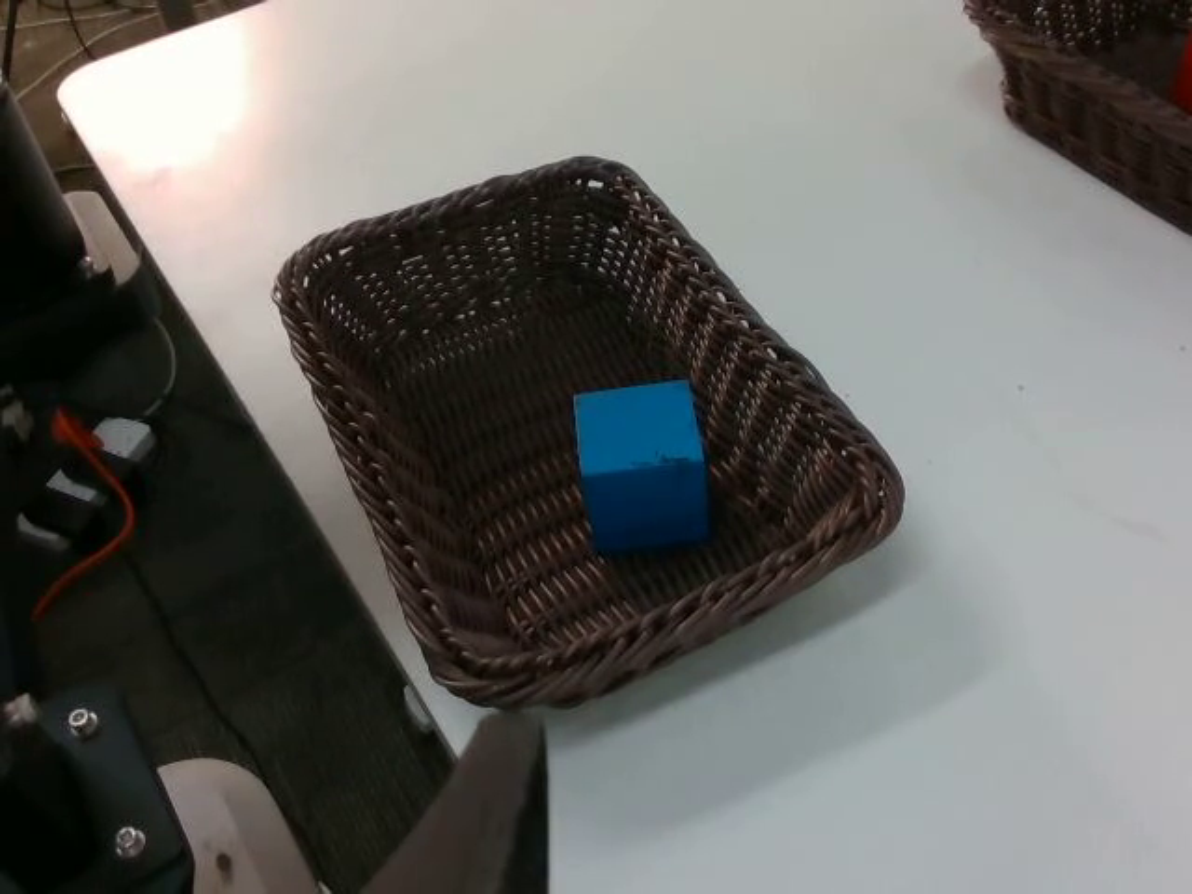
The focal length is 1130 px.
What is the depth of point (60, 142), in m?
2.294
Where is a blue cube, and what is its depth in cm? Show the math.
Position in the image: (643, 468)
Opposite edges: (632, 387), (652, 547)
Span in pixels = sqrt((652 - 632)^2 + (547 - 387)^2) = 161 px
Actual span: about 6.9 cm
Distance = focal length * actual span / span in pixels = 1130 * 6.9 / 161 = 48.4 cm
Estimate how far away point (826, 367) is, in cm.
56.5
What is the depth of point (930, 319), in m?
0.582
